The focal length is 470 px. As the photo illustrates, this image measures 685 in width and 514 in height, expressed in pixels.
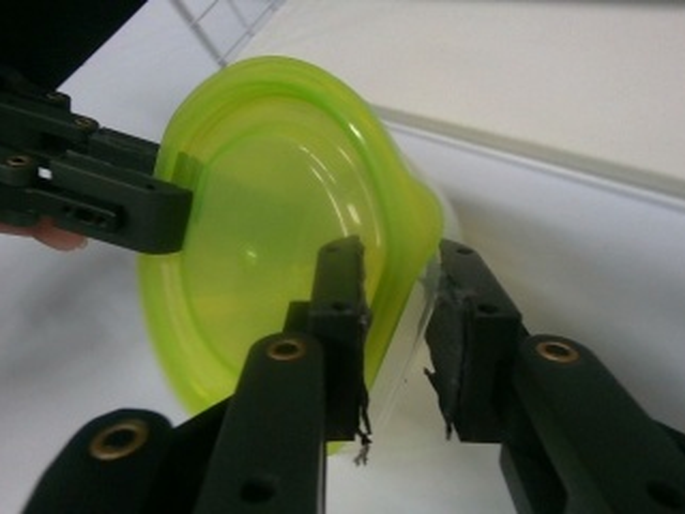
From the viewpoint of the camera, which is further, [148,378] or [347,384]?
[148,378]

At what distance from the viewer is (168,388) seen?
0.662ft

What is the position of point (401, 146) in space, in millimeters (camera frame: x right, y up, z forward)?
(28, 52, 221)

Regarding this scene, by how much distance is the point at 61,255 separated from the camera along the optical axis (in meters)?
0.285

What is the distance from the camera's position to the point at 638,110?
16.4 cm

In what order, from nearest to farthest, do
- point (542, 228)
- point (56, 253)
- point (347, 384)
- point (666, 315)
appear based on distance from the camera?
point (347, 384) < point (666, 315) < point (542, 228) < point (56, 253)

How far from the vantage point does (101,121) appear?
1.160ft

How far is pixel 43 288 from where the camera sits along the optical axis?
0.275m

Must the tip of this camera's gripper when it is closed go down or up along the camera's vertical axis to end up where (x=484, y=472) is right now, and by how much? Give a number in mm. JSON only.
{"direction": "down", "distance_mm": 58}

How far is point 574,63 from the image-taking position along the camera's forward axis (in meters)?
0.186

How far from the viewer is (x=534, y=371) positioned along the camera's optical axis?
6.5cm

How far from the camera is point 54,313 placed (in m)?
0.258

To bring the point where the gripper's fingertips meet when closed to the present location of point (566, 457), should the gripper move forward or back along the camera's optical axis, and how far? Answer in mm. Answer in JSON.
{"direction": "back", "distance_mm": 60}

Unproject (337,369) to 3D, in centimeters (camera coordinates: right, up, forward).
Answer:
(-0.1, -1.8, 7.4)

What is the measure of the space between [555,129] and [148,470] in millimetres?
175

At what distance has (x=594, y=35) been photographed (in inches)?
7.41

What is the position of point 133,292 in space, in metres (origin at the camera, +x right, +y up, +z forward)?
(-0.108, -0.018, 0.241)

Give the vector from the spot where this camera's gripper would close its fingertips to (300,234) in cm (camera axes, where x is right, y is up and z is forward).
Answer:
(-2.2, 1.3, 1.8)

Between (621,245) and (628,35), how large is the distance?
8.9 centimetres

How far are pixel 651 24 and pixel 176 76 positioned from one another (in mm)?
296

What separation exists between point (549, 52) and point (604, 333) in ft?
0.393

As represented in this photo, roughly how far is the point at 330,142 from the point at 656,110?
0.410 ft

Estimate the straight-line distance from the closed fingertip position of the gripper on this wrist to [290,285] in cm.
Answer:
3.8

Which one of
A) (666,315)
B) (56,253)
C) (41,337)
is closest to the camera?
(666,315)

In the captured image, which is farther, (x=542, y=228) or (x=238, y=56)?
(x=238, y=56)

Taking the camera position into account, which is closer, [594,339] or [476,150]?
[594,339]
